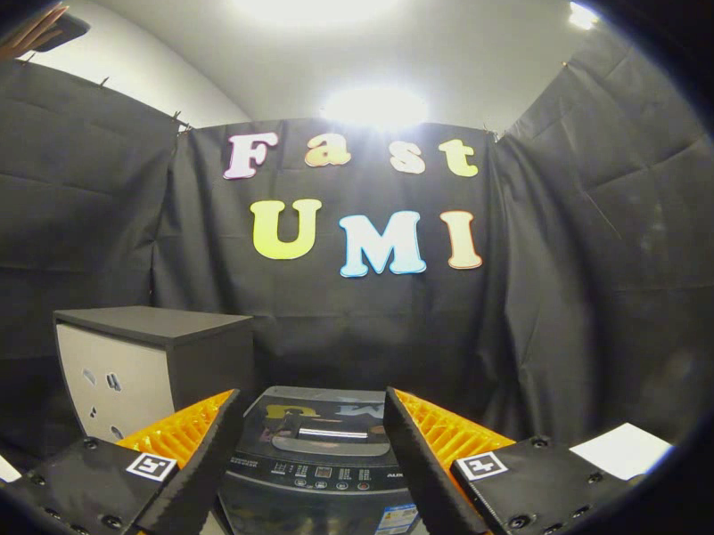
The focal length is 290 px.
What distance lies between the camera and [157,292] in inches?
42.32

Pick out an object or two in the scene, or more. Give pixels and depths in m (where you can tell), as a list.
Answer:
- washing machine (316, 473): 0.357 m
- sticker (397, 519)

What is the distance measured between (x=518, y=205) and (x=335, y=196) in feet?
2.82

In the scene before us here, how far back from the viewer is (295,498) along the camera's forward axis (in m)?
0.29

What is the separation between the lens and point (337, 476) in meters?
0.35

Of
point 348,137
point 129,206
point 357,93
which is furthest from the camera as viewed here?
point 357,93

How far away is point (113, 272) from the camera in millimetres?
901

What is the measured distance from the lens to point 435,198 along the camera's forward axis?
1.29 meters

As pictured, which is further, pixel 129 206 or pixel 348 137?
pixel 348 137

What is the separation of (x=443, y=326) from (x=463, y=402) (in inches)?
18.14

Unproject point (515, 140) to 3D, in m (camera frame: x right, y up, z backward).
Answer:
(0.856, 0.767, -1.229)

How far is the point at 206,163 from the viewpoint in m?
1.26

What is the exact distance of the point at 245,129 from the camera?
1.36 m

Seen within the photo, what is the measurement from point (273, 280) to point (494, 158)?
135.1 cm

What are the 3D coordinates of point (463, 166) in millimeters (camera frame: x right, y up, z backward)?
(560, 590, -1349)

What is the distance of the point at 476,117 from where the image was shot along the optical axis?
251.3 centimetres

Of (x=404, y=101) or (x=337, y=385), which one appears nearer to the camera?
(x=337, y=385)

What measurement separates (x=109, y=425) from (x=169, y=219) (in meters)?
1.10
